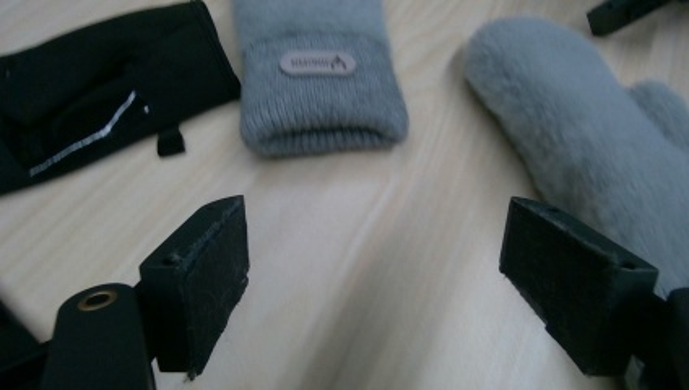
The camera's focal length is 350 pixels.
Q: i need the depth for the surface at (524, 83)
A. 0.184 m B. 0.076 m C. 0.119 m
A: A.
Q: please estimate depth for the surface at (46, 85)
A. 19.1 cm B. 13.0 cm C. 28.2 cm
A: A.
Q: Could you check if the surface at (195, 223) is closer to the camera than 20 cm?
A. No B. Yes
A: B.
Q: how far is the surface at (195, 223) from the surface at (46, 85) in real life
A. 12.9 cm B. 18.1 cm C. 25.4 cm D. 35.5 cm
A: B.
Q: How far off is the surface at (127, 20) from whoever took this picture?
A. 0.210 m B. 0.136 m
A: A.
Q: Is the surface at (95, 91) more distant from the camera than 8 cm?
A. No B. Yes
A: B.
